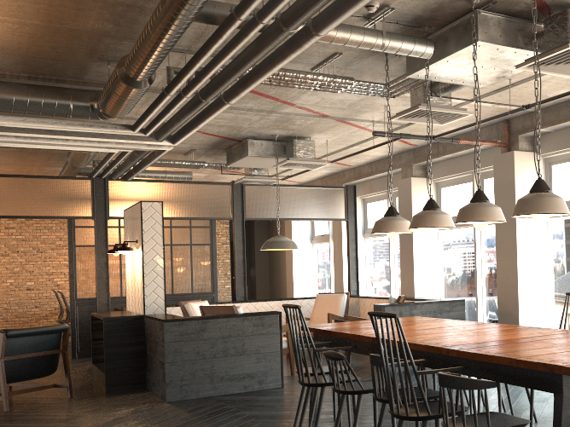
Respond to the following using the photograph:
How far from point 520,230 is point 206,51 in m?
4.88

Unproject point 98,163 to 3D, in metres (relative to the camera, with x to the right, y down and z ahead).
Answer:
(-2.50, -0.69, 11.40)

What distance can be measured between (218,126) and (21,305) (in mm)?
8036

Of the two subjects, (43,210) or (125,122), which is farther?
(43,210)

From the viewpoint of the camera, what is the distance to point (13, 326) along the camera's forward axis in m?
15.8

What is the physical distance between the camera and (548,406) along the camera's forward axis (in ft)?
18.8

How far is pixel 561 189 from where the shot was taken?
27.6 ft

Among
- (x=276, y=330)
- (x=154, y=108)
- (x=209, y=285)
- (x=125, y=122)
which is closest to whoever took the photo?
(x=154, y=108)

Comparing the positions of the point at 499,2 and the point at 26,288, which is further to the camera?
the point at 26,288

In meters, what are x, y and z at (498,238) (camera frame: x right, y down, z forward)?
(2.66, 0.29, 8.76)

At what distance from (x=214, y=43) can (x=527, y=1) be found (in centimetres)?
210

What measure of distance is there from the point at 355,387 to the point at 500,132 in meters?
5.20

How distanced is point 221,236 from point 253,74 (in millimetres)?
11627

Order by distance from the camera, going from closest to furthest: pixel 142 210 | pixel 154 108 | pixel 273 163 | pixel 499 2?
1. pixel 499 2
2. pixel 154 108
3. pixel 142 210
4. pixel 273 163

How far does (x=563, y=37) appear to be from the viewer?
4784 millimetres

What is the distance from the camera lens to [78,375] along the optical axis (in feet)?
33.7

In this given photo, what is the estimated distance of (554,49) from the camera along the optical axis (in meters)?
4.73

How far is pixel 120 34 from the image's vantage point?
6.06m

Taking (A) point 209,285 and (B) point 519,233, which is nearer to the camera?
(B) point 519,233

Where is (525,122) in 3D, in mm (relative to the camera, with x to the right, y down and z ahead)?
(2882, -1157, 8430)

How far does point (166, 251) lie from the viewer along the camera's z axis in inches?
512

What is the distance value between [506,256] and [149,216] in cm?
420

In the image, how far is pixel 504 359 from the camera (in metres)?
3.46
